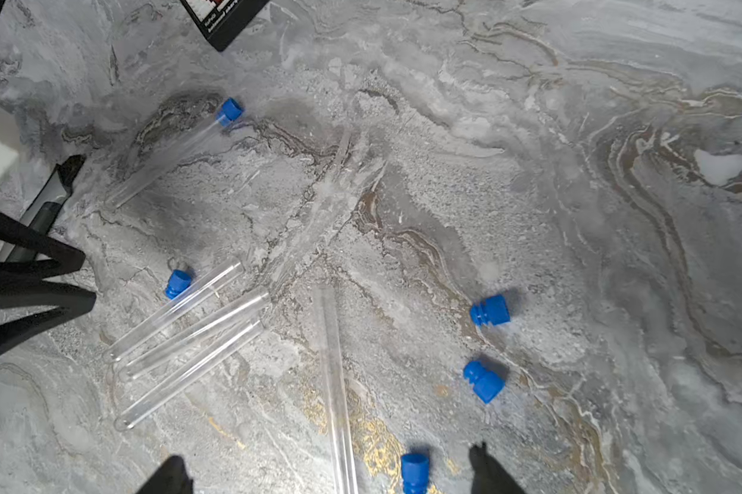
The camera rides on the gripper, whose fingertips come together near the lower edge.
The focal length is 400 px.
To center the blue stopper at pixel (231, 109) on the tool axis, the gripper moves 9.2 cm left and 3.9 cm up.
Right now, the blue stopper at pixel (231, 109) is 31.4 cm from the gripper tips.
